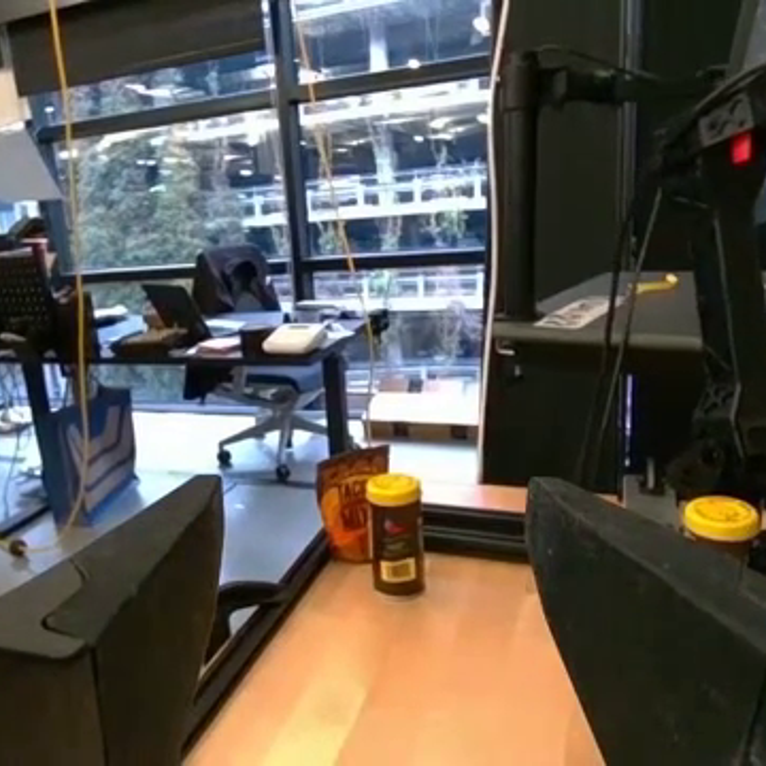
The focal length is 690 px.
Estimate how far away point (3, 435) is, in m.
3.962
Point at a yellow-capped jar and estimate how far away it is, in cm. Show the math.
Position in the image: (394, 535)
Edges: (392, 472), (400, 593)
Span in pixels = √((400 - 392)² + (593 - 472)²) = 121 px
Actual span ≈ 11.3 cm
Distance from the camera = focal length × actual span / span in pixels = 690 × 11.3 / 121 = 64.4 cm
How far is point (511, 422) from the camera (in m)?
1.189
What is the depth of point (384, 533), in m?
0.626
